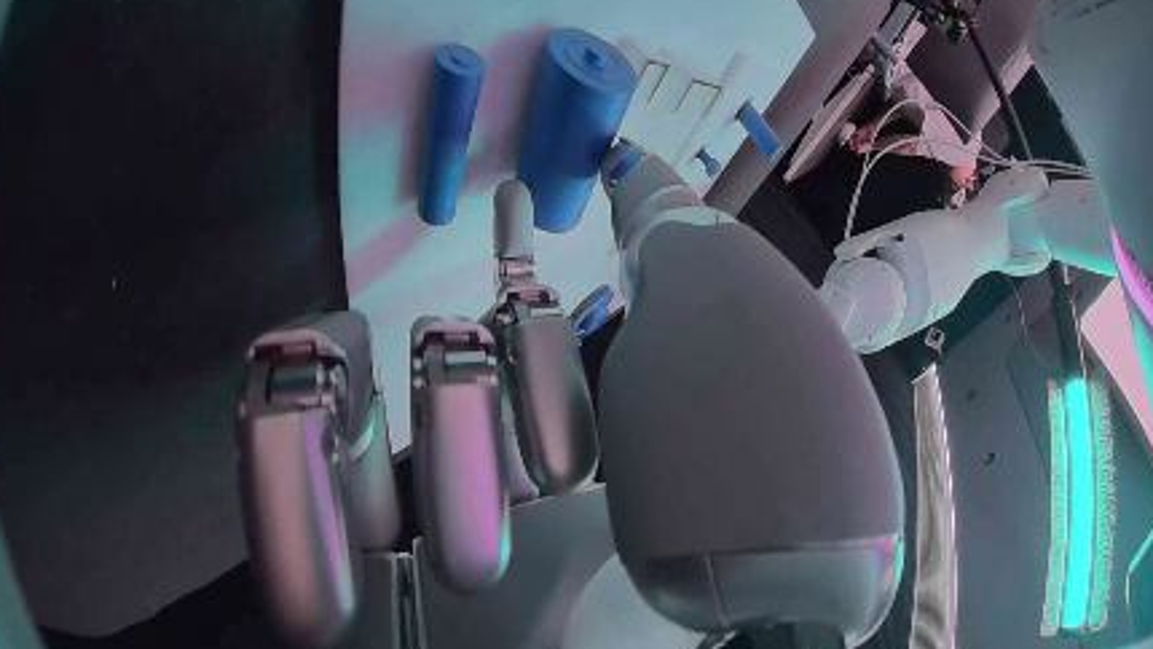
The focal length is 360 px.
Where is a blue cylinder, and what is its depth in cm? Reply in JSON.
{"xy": [585, 87], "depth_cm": 10.6}
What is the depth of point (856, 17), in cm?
37.1
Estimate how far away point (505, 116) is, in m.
0.13
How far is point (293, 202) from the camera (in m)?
0.09
